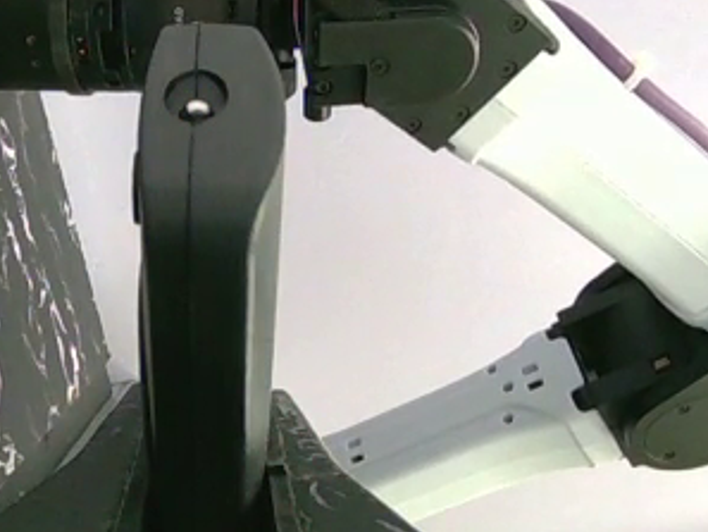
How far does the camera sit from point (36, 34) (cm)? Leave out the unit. 31.1
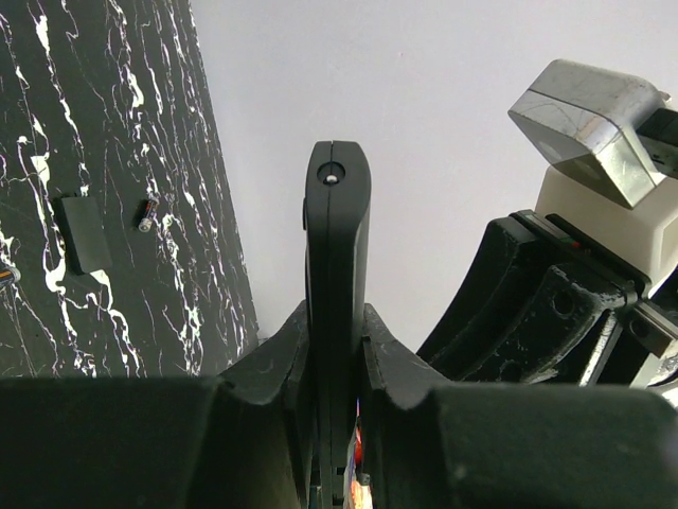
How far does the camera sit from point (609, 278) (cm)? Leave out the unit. 14.3
